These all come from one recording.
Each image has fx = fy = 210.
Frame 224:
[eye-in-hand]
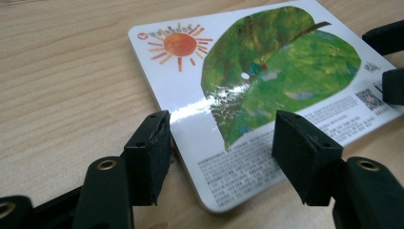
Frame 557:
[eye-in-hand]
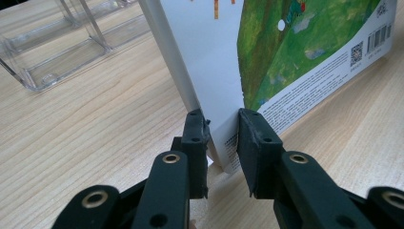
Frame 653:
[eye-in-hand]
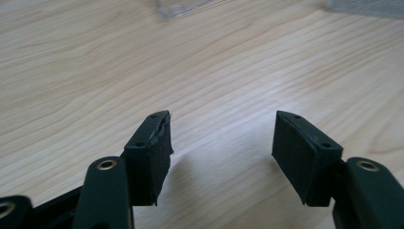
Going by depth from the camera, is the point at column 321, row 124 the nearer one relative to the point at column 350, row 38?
Yep.
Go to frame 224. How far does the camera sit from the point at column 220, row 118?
0.103 m, roughly.
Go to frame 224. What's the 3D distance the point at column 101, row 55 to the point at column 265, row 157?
Somewhere around 0.123 m.
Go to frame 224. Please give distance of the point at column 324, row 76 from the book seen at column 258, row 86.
About 0.053 m, straight-line.
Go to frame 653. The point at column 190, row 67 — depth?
I'd say 0.155 m.
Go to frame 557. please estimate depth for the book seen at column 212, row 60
Around 0.079 m.
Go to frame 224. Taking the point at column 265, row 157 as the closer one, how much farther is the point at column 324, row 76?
My estimate is 0.044 m.
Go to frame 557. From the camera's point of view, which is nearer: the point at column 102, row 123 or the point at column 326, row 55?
The closer one is the point at column 326, row 55.
